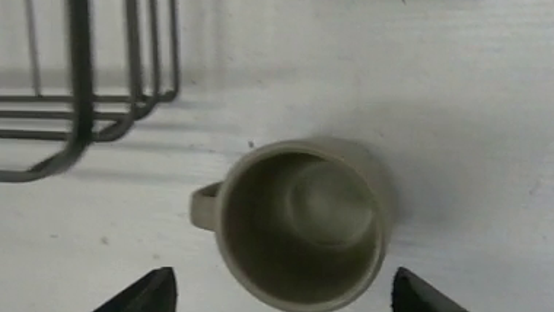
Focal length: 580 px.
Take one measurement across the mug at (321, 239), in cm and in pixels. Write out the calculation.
Physical size: about 6.5 cm
Opposite edges: (253, 152), (363, 292)
Size in the image = sqrt((363 - 253)^2 + (292 - 152)^2) = 178 px
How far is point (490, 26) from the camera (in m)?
0.22
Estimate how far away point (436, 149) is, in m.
0.24
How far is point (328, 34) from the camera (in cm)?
24.5
